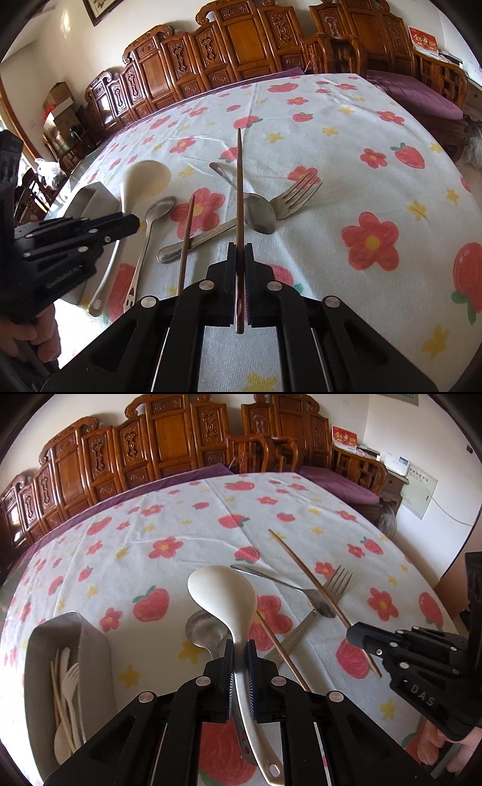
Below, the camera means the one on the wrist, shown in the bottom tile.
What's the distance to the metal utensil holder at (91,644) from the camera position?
Approx. 129 millimetres

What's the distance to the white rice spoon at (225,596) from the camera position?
Approx. 117 millimetres

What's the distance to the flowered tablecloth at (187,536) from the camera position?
Approx. 283 millimetres

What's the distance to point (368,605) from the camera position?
Approx. 202 millimetres

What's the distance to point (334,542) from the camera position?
Approx. 277 millimetres

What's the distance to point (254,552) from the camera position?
Approx. 255 millimetres

